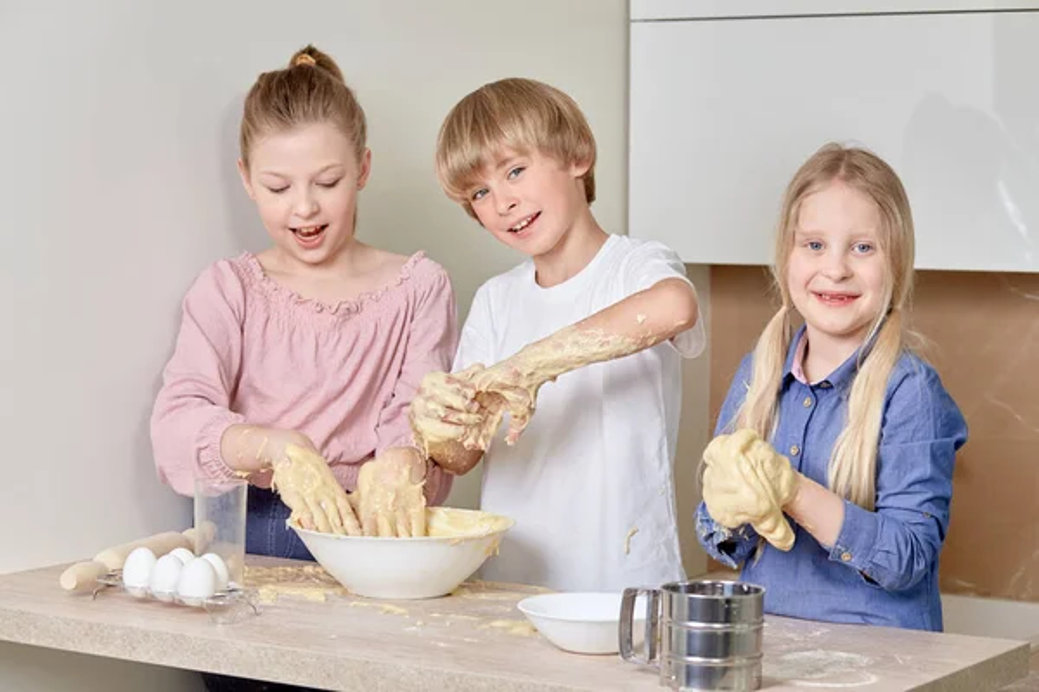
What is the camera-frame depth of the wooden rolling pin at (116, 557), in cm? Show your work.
Edge pixels: (59, 585), (194, 531)
Physical span across the line of sight: about 14.9 cm
Apparent span = sqrt((194 - 59)^2 + (585 - 531)^2) = 145 px
Focal length: about 2220 px
Depth = focal length * physical span / apparent span = 2220 * 14.9 / 145 = 228.1 cm
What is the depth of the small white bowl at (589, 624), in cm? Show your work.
Edge pixels: (518, 609), (645, 609)
Physical span across the line of sight: about 11.4 cm
Apparent span = 645 - 518 = 127 px
Depth = focal length * physical span / apparent span = 2220 * 11.4 / 127 = 199.3 cm
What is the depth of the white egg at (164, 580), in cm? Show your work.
Edge pixels: (170, 554), (160, 599)
Physical span across the line of sight: about 4.5 cm
Apparent span = sqrt((170 - 160)^2 + (599 - 554)^2) = 46 px
Depth = focal length * physical span / apparent span = 2220 * 4.5 / 46 = 217.2 cm
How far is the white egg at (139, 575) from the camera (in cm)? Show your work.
Edge pixels: (143, 547), (132, 594)
Physical span across the line of sight: about 4.9 cm
Apparent span = sqrt((143 - 132)^2 + (594 - 547)^2) = 48 px
Depth = focal length * physical span / apparent span = 2220 * 4.9 / 48 = 226.6 cm
